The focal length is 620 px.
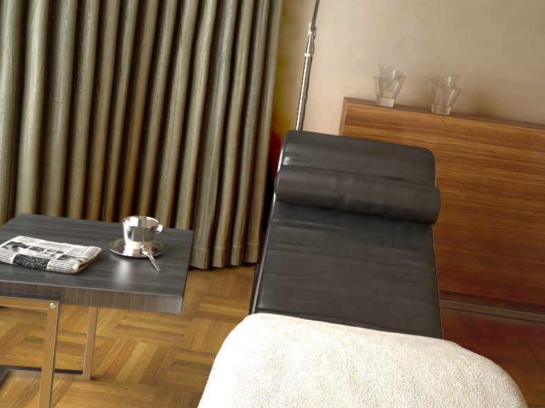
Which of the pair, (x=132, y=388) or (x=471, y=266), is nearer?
(x=132, y=388)

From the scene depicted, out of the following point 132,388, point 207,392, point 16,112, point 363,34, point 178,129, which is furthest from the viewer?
point 363,34

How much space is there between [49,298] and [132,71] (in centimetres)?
141

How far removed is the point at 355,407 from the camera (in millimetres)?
1166

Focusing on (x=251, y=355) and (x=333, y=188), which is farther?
(x=333, y=188)

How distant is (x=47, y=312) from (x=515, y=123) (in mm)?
2335

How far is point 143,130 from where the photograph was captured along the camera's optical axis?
2.75m

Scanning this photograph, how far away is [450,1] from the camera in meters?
3.05

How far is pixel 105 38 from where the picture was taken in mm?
2405

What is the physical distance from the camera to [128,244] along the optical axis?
5.45 feet

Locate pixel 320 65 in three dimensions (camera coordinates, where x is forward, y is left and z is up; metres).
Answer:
(3.18, -0.25, 0.72)

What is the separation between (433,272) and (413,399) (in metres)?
0.90

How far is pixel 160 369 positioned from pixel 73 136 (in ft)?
3.13

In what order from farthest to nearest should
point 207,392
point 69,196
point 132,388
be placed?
point 69,196, point 132,388, point 207,392

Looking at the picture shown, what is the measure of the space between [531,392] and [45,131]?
204cm

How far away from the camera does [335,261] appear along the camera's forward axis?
6.70 ft

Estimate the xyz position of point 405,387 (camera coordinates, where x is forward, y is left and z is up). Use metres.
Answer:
(1.22, -0.25, -0.34)

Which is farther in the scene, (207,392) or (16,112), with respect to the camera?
(16,112)

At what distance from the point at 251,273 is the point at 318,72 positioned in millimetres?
1086

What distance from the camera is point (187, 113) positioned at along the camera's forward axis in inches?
111

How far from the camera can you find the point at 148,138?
2738mm

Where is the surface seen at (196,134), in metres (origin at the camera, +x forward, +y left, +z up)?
(2.82, 0.35, 0.32)

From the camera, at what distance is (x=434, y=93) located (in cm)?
286
